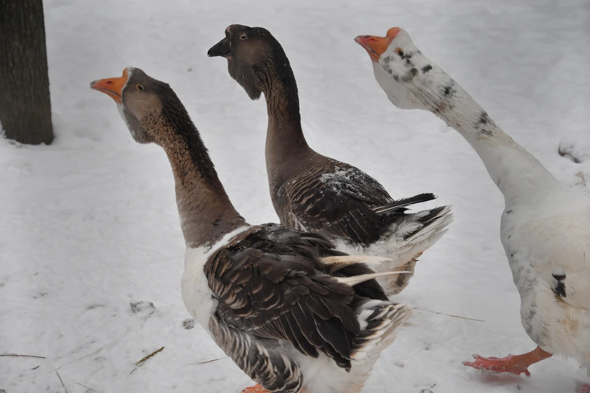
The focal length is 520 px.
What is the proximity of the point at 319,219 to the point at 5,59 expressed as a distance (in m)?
3.43

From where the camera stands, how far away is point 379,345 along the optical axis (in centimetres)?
226

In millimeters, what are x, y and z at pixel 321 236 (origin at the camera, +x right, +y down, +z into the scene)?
(131, 199, 2600)

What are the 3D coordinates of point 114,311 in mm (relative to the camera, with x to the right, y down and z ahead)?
(-1180, 750, 3393)

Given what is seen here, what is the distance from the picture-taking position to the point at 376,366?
3109 millimetres

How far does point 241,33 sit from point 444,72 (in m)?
1.66

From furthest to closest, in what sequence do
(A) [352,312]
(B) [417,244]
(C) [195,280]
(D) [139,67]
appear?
(D) [139,67]
(B) [417,244]
(C) [195,280]
(A) [352,312]

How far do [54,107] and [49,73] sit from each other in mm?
651

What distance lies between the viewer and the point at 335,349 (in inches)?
84.0

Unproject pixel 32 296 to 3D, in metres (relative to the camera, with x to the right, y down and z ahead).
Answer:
(-1.73, 0.66, 3.42)

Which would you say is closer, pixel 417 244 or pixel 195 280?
pixel 195 280

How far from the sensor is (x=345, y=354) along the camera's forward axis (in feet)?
6.95

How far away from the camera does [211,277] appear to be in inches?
99.3

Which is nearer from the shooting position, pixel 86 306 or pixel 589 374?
pixel 589 374

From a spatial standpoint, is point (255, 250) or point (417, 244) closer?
point (255, 250)

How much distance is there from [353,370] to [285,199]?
1.57 m

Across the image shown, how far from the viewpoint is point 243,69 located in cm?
409

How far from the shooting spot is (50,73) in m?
6.07

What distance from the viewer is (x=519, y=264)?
2.76 metres

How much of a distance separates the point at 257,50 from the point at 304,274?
2.26 metres

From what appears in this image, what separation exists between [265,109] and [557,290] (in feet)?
13.4

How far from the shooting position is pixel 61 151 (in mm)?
5121

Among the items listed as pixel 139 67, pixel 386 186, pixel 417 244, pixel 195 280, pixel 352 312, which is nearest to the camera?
pixel 352 312
